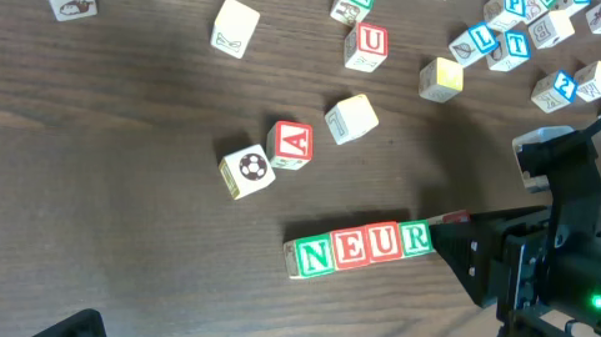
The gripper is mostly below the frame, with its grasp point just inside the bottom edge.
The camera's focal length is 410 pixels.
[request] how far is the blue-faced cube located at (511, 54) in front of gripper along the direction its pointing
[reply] 37.5cm or so.
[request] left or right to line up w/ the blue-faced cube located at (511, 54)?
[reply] Going by the photo, right.
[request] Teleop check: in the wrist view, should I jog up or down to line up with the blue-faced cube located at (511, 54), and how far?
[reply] A correction of 1.5cm up.
